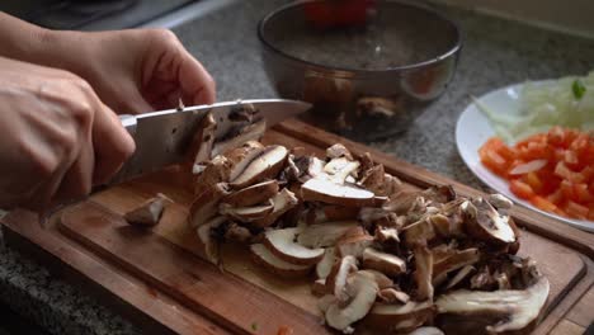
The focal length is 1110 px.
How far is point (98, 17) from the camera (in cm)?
120.1
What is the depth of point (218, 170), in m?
0.92
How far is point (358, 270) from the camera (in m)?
0.84
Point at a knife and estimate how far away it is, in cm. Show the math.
Position in the image: (182, 130)
Edges: (108, 183), (309, 104)
Span in pixels = √((309 - 108)² + (183 - 104)²) = 216 px
True span ≈ 18.5 cm
Depth = focal length × true span / span in pixels = 1110 × 18.5 / 216 = 95.1 cm
